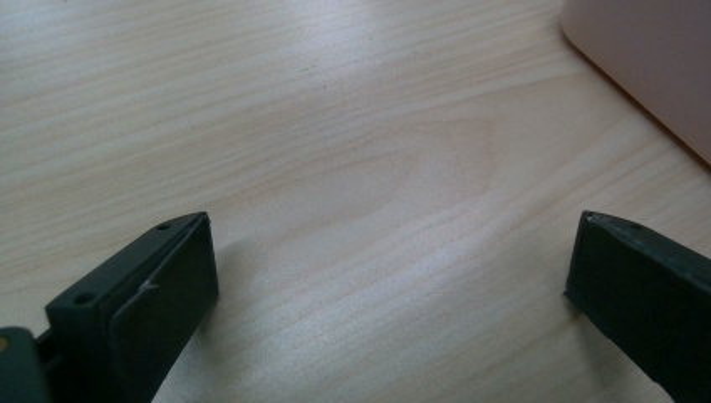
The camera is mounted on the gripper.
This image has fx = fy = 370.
Estimate the distance from the camera to the spot at (346,212). No need to be exact. 11 centimeters
Estimate the distance from the camera to the spot at (352,192). No need to be exact. 11 centimeters
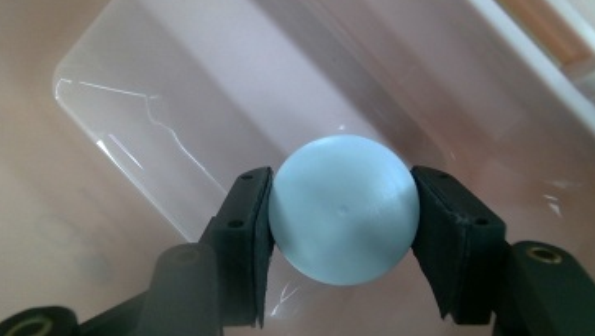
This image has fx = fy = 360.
Estimate the distance from the camera to the spot at (130,172). No need to be exact. 21 centimeters
Estimate the distance from the camera to the spot at (451,125). No need to be exact. 18 centimeters
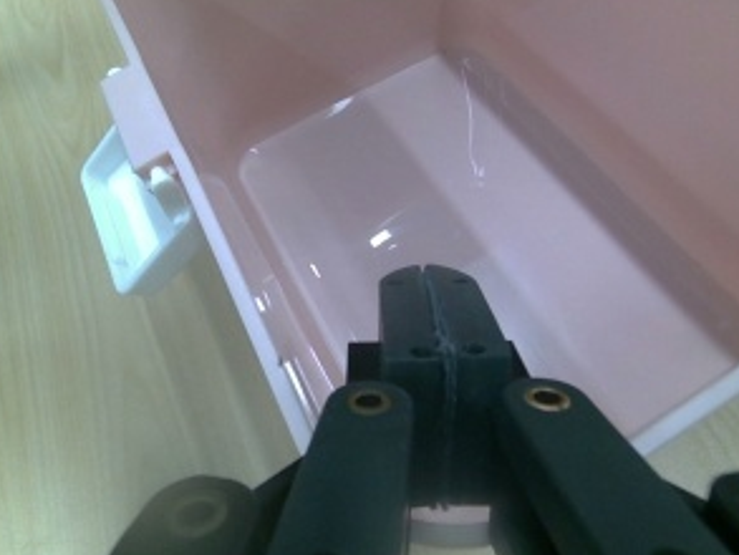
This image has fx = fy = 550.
Estimate the distance from the camera to the spot at (44,248). No need to be exact. 27 centimeters
Estimate the distance from the camera to the spot at (520,409). No need to be exact. 7 centimeters
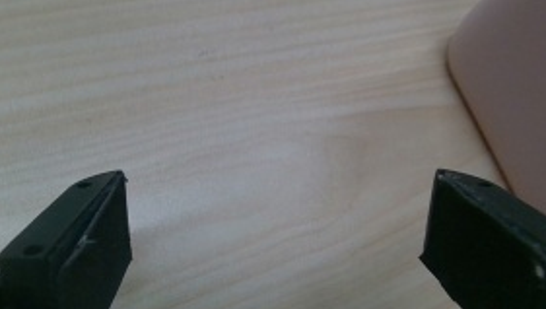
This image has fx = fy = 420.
Estimate the distance from the camera to the spot at (74,4). No need to be exact. 15 centimeters
Estimate the distance from the camera to the spot at (381,82). No need to be exact. 17 centimeters
